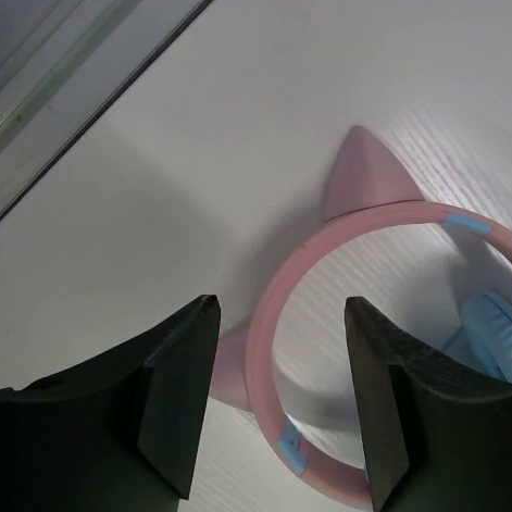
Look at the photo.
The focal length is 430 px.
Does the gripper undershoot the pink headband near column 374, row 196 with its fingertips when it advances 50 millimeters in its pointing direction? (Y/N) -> Y
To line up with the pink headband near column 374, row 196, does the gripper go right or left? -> right
